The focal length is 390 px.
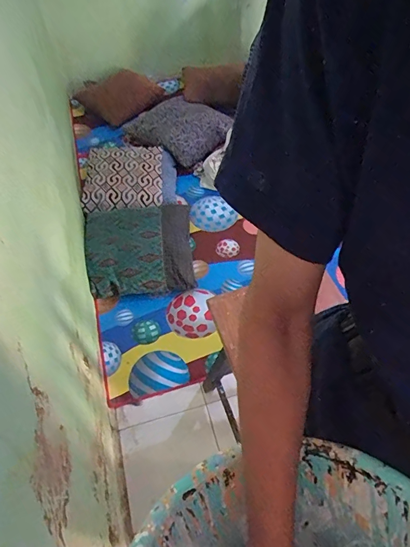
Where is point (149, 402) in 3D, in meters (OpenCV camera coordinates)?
(-0.187, 0.434, 1.317)

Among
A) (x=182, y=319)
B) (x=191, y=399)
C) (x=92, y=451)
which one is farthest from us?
(x=182, y=319)

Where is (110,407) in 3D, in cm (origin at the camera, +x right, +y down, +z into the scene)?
(-31.0, 44.0, 129.5)

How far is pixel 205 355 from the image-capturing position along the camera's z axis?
1399 millimetres

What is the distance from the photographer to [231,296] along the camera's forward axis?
90.1 centimetres

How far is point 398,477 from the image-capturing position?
351 millimetres

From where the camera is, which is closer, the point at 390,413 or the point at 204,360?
the point at 390,413

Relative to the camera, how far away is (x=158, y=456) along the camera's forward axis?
4.024 ft

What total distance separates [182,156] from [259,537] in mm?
1736

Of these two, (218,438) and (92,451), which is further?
(218,438)

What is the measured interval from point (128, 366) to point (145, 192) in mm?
778

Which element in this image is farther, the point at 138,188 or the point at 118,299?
the point at 138,188

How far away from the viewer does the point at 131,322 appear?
148.2 centimetres

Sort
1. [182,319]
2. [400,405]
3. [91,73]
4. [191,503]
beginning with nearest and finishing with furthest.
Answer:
[400,405] < [191,503] < [182,319] < [91,73]

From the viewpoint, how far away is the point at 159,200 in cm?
174.5

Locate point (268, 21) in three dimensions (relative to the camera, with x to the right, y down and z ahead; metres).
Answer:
(0.040, -0.158, 0.247)

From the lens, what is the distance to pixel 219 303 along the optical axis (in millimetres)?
904

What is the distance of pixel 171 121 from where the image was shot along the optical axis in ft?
6.34

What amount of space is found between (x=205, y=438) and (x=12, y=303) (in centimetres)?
73.1

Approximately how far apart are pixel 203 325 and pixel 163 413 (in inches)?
13.45

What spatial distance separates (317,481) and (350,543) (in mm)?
90

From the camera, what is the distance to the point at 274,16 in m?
0.24

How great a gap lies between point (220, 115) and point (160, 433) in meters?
1.57
